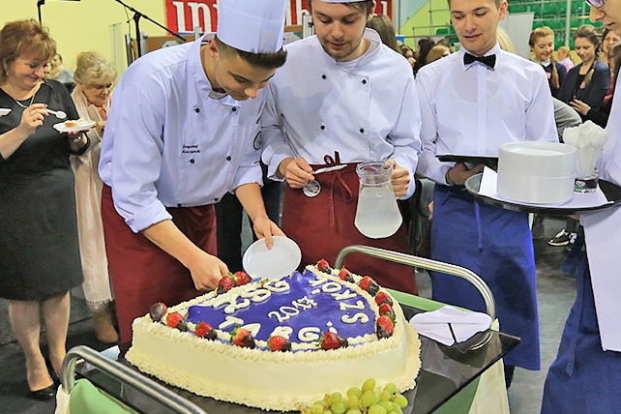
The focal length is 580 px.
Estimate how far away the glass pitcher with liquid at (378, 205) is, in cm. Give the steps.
Opposite edges: (378, 162), (378, 239)
Actual span ≈ 20.9 cm
Span in the image = 239 - 162 = 77 px
Distance = focal length * actual span / span in the image = 580 * 20.9 / 77 = 157.4 cm
